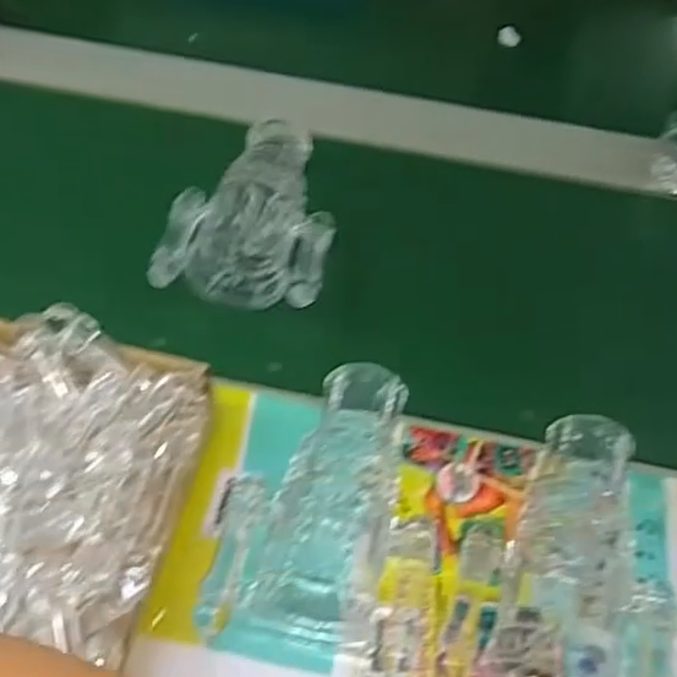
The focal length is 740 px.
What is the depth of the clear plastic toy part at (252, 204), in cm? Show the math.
Edge pixels: (255, 123), (255, 310)
Real size ≈ 15.8 cm
Size in pixels = 310 - 123 = 187 px
Distance from the camera = focal length × real size / size in pixels = 740 × 15.8 / 187 = 62.5 cm
